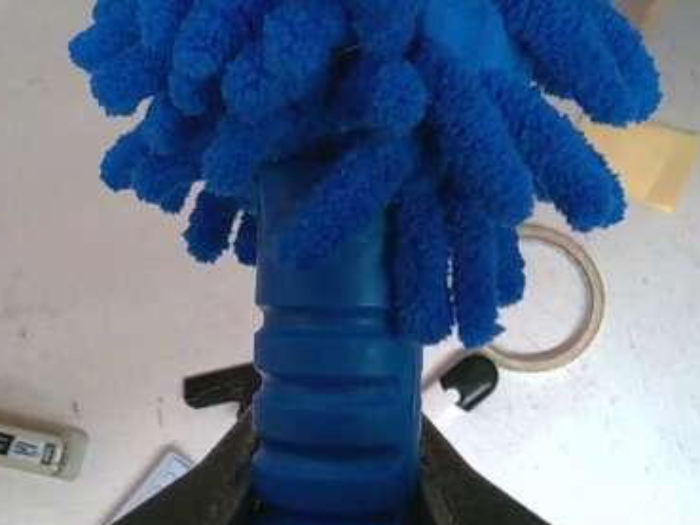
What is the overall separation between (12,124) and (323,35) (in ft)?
1.640

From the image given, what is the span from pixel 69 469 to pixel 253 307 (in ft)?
0.501

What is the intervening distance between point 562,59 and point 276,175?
41 millimetres

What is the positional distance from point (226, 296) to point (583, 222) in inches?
15.97

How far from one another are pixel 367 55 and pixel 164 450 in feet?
1.351

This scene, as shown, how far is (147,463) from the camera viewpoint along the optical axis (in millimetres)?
459

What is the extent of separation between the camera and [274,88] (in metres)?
0.093

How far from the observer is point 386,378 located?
104 millimetres

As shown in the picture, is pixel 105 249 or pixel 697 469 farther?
pixel 105 249

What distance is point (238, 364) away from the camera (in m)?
0.473

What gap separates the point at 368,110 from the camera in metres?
0.092

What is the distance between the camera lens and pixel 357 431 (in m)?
0.102

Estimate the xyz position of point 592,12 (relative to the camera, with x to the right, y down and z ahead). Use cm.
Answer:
(3.2, -3.2, 10.1)

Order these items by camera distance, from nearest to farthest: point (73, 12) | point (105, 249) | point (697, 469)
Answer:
point (697, 469) < point (105, 249) < point (73, 12)

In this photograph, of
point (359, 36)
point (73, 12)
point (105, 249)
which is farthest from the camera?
point (73, 12)

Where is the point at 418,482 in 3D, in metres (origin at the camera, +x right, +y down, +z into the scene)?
(0.010, 0.032, 0.106)

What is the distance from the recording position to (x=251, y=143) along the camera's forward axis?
3.95 inches

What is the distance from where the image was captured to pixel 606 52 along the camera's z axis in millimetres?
99

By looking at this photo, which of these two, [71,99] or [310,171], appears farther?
[71,99]

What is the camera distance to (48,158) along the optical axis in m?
0.520

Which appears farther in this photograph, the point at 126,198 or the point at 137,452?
the point at 126,198

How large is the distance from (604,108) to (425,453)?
0.186 feet

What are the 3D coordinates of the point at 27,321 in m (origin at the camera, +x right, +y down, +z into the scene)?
(-0.214, 0.039, 0.490)
